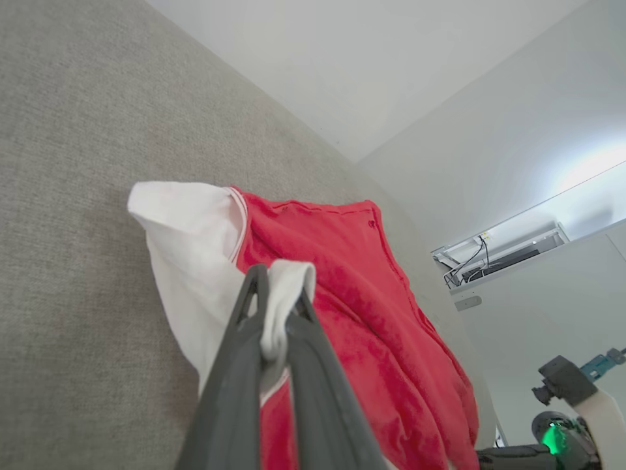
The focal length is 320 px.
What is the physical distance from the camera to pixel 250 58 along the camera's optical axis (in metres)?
0.544

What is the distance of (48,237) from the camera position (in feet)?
0.422

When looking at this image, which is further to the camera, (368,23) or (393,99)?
(393,99)

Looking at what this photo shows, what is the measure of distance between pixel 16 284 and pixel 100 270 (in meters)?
0.033

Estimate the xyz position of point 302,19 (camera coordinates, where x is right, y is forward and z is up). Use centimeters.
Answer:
(-1.6, 51.2, 35.2)

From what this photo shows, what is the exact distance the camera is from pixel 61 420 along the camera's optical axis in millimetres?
110

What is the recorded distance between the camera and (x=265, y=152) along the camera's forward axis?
0.309 meters

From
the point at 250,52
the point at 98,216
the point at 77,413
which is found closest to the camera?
the point at 77,413

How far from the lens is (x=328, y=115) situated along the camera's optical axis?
27.48 inches

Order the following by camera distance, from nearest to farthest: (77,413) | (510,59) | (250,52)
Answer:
(77,413) < (250,52) < (510,59)

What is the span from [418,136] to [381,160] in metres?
0.104

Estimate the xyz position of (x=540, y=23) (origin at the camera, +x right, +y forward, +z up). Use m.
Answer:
(0.430, 0.629, 0.400)

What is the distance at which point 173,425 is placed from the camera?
14.1 cm

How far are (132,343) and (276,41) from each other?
1.794ft

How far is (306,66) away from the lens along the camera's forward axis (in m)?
0.585

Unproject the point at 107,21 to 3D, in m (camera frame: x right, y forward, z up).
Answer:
(-0.157, 0.221, 0.165)

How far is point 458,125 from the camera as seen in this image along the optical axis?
2.650 feet

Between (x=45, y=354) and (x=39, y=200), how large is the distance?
68 mm

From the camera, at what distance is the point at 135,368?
0.136 metres

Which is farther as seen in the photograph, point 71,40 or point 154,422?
point 71,40

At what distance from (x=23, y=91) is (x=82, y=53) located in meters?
0.060

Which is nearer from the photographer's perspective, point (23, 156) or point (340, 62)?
point (23, 156)

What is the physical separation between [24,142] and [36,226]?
1.81 inches
